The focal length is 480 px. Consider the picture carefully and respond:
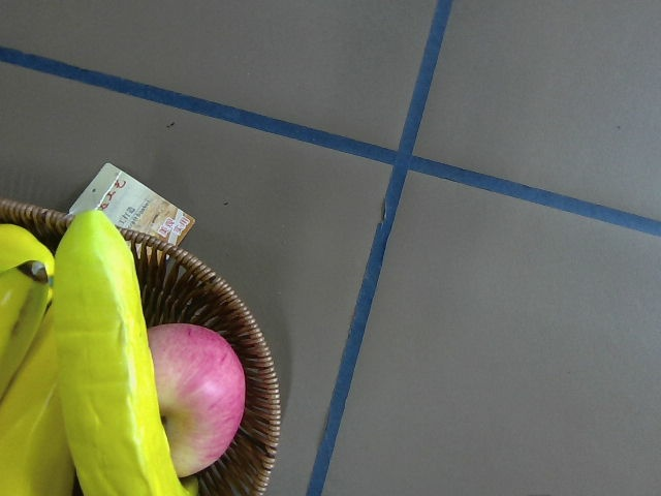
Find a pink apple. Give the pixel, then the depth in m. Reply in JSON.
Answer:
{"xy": [202, 388], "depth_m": 0.246}

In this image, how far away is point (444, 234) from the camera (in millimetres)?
328

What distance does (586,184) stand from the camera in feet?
1.08

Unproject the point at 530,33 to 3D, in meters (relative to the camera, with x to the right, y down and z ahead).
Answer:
(0.136, -0.146, 0.328)

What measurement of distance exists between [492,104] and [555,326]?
0.16 metres

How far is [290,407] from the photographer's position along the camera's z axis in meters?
0.33

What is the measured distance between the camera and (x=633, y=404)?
0.33 m

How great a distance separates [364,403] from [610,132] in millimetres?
252

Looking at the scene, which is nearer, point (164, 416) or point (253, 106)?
point (164, 416)

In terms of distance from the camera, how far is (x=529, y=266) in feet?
1.08

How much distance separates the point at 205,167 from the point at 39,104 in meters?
0.12

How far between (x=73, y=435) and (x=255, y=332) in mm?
109

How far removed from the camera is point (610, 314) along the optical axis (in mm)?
329

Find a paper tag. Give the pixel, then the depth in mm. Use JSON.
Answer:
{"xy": [128, 207], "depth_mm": 316}

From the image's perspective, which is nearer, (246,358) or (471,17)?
(246,358)

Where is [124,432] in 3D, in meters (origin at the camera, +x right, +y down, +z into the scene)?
(-0.086, 0.077, 0.197)

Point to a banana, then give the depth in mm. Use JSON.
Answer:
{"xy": [103, 351], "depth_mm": 200}

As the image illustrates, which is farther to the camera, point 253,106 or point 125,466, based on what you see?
point 253,106

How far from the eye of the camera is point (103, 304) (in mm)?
204

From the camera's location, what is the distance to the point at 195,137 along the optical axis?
32.5cm
